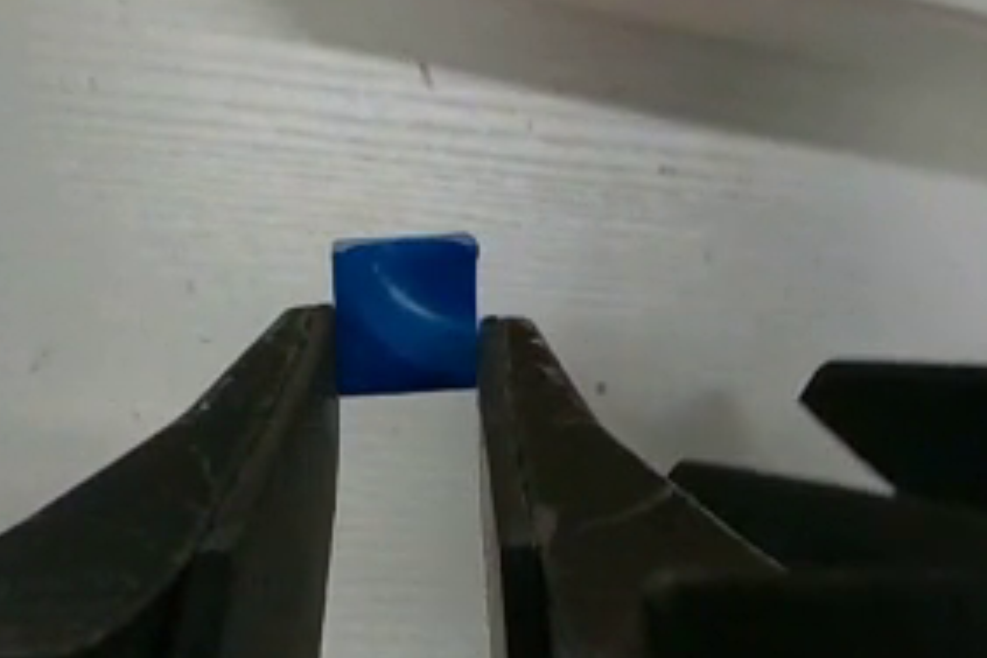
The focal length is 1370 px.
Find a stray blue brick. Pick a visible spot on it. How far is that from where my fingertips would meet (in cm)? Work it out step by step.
Where the fingertips would meet: pixel (430, 344), depth ≈ 14.9 cm
Stray blue brick: pixel (400, 288), depth ≈ 14.8 cm
Forward = object depth - fingertip depth = 14.8 - 14.9 = -0.1 cm
Right of the fingertips ≈ -0.3 cm
Down from the fingertips ≈ -0.6 cm
Straight-line distance = √(forward² + right² + down²) = √((-0.1)² + (-0.3)² + (-0.6)²) = 0.7 cm
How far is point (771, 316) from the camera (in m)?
0.298
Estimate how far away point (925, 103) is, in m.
0.321
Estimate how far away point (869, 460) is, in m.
0.270
